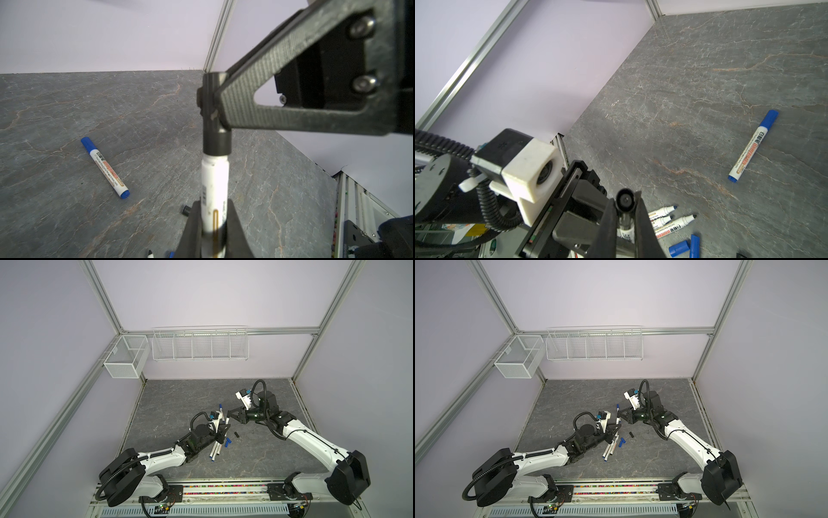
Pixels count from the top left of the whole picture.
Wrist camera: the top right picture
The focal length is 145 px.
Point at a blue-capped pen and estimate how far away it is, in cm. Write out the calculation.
Pixel: (752, 145)
Edges: (731, 180), (775, 110)
Size in the image = √((775 − 731)² + (180 − 110)²) = 83 px
Real size ≈ 14.0 cm
Depth = focal length × real size / size in the image = 145 × 14.0 / 83 = 24.5 cm
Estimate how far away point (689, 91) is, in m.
0.385
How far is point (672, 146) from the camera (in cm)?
34.5
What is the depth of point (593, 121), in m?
0.596
